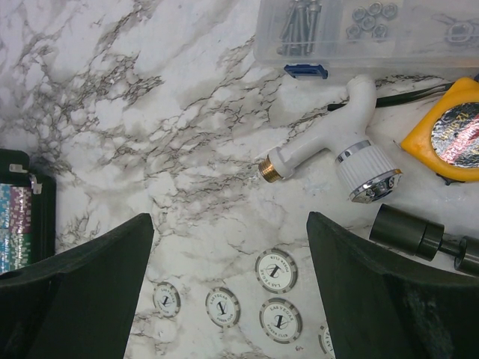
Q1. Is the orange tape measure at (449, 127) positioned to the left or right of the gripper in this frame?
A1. Right

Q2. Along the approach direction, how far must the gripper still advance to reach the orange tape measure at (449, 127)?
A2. 6.1 cm

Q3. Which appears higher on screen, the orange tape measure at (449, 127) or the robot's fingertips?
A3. The orange tape measure at (449, 127)

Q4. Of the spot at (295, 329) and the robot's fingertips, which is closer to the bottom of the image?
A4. The spot at (295, 329)

